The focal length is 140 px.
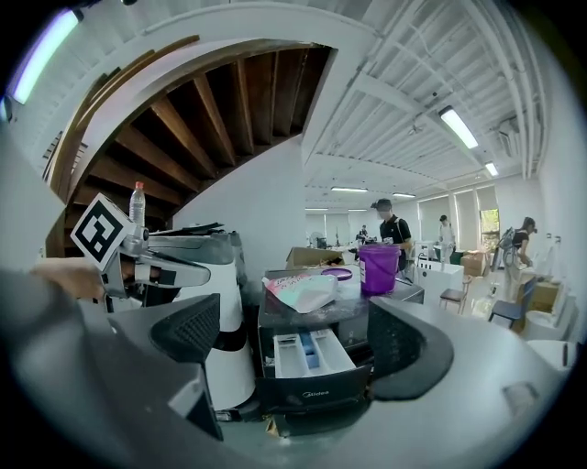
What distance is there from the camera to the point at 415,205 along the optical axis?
13.762 feet

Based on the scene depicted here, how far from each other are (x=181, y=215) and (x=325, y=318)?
1.849 meters

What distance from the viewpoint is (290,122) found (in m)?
1.353

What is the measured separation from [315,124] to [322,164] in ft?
4.564

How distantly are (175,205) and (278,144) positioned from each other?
1.515 metres

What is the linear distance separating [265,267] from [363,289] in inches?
52.05

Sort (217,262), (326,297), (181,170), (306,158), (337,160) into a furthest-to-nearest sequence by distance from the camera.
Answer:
(337,160) > (306,158) > (181,170) > (217,262) > (326,297)

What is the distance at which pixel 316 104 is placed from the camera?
1.083 m

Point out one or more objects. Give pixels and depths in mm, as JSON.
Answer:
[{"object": "drawer", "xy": [307, 352], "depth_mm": 260}]

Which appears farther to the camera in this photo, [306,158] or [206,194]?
[306,158]

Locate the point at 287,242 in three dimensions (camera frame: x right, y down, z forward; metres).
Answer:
(-0.063, 0.151, 1.691)

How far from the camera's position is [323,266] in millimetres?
1251

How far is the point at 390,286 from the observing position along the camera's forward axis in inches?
16.45

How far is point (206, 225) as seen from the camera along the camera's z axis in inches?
22.58

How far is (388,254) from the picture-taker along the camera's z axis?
1.351 feet

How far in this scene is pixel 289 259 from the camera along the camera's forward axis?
1241mm

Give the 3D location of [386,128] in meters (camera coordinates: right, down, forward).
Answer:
(1.368, -1.479, 1.519)
